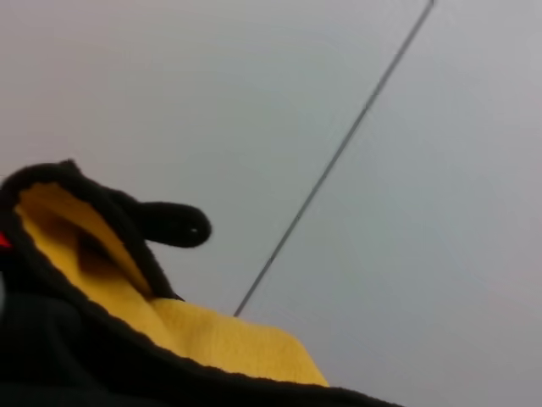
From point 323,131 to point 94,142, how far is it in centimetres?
18.6

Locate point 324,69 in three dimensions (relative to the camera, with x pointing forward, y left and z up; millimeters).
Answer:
(436, -50, 115)

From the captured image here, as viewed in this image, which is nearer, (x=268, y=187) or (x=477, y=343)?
(x=268, y=187)

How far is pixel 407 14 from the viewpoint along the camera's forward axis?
46.7 centimetres

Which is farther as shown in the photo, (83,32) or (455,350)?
(455,350)

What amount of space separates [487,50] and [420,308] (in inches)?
10.17

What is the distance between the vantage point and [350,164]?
1.495 ft

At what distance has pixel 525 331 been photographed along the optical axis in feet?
1.860

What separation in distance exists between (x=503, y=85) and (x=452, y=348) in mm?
270

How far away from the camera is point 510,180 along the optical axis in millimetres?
533

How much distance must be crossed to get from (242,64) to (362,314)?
246 millimetres

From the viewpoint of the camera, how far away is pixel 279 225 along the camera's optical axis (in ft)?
1.401

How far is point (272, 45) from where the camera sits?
16.41 inches

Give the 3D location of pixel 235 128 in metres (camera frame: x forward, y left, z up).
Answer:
(0.405, 0.024, 0.061)

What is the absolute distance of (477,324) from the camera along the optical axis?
1.771 feet

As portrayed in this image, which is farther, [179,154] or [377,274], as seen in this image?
[377,274]

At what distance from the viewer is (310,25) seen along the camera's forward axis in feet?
1.411

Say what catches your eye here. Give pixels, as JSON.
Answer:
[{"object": "yellow towel", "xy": [211, 339]}]
